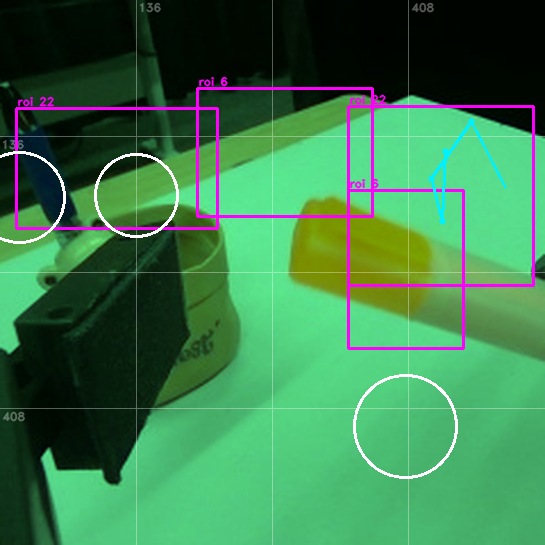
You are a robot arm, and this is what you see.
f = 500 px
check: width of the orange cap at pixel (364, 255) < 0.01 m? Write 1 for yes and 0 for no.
0
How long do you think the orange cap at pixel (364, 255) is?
Roughly 0.037 m
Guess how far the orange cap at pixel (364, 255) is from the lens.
Roughly 0.125 m
